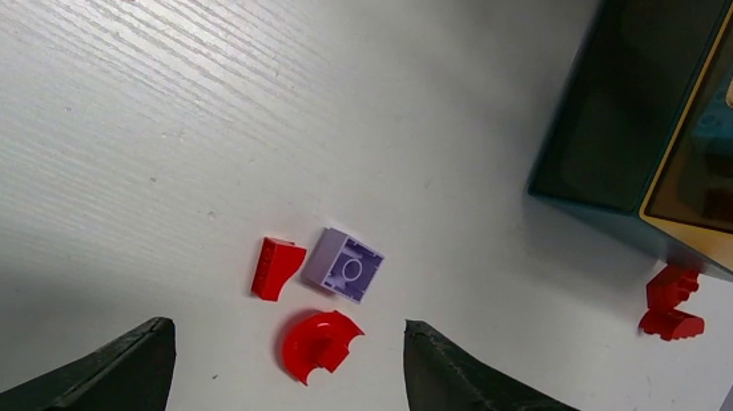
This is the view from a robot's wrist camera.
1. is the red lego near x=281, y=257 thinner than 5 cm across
Yes.
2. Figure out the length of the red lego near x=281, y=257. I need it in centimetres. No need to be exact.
About 3 cm.
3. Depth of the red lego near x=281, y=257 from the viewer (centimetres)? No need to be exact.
About 28 cm.
